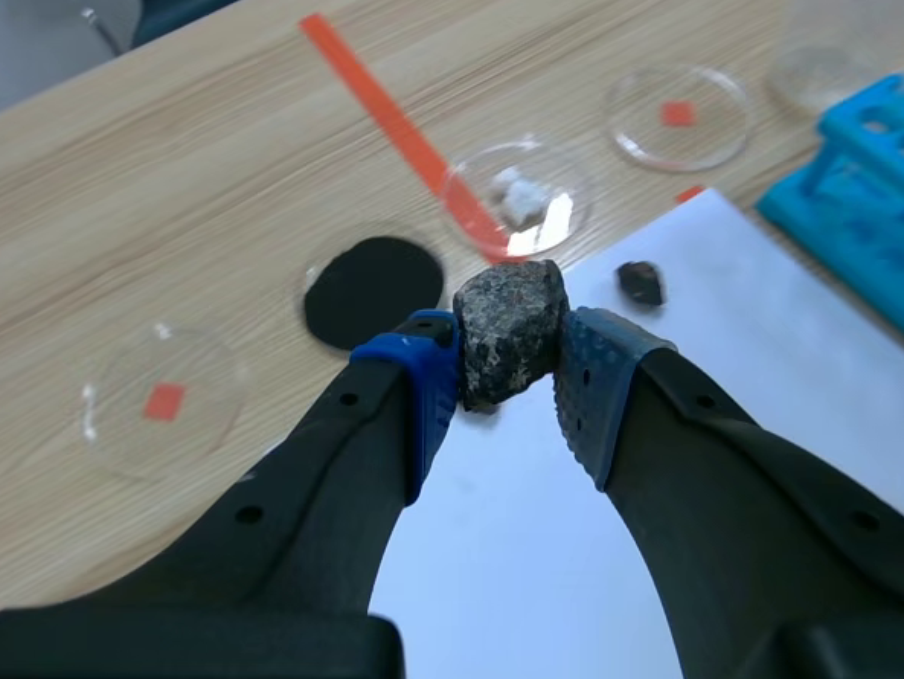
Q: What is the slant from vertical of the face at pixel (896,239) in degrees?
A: 87°
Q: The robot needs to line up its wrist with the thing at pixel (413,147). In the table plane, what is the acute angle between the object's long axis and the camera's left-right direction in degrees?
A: 60°
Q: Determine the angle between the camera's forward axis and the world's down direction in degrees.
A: 29°
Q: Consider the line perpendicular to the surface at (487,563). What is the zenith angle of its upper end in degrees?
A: 0°
